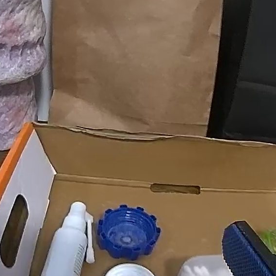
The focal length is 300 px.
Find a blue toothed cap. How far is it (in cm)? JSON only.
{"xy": [128, 232], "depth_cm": 24.3}
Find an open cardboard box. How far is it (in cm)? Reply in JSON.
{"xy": [174, 161], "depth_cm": 30.7}
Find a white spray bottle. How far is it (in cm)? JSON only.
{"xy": [63, 258], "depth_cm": 20.6}
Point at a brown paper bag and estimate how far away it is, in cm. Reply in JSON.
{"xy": [137, 35], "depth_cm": 32.3}
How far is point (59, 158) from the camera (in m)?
0.31
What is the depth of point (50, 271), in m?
0.20
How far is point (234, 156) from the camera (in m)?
0.30
